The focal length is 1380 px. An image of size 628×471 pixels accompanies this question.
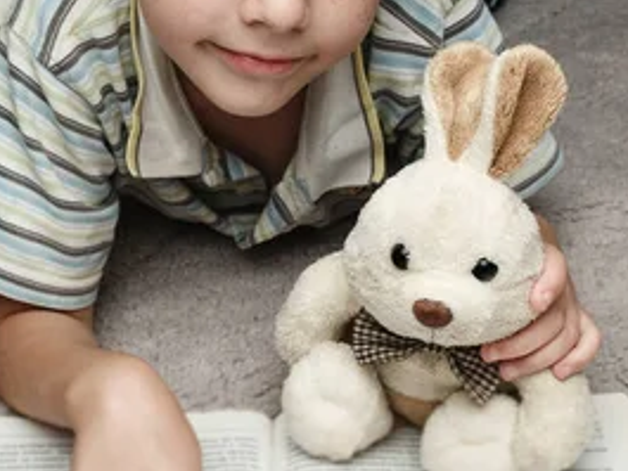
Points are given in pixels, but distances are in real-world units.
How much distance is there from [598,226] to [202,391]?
0.31 m

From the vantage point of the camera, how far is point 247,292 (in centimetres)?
94

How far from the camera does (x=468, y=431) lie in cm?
74

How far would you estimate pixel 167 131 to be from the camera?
0.84 meters

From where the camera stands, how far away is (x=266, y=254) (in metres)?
0.96

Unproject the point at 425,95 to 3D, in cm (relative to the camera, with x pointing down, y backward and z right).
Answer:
(-7, -68, 5)

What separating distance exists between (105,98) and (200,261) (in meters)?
0.17

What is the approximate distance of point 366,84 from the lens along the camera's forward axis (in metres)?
0.84

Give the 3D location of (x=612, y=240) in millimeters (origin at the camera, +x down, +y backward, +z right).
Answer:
(3, -970, 207)

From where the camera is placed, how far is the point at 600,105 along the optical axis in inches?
43.2

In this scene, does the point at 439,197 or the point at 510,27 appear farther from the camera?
the point at 510,27

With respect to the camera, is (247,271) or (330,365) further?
(247,271)

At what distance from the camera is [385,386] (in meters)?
0.78

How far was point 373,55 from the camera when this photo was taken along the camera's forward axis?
85 cm

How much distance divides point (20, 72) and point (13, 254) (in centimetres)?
11

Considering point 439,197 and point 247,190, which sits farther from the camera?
point 247,190

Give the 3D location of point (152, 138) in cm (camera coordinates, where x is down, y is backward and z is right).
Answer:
(-6, -84, -10)

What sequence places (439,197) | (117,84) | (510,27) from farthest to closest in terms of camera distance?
1. (510,27)
2. (117,84)
3. (439,197)

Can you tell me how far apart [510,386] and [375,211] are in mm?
145

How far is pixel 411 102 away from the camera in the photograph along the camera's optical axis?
0.87 metres

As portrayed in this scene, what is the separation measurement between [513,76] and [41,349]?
330mm

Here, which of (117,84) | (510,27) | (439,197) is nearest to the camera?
(439,197)

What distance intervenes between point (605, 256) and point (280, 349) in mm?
277
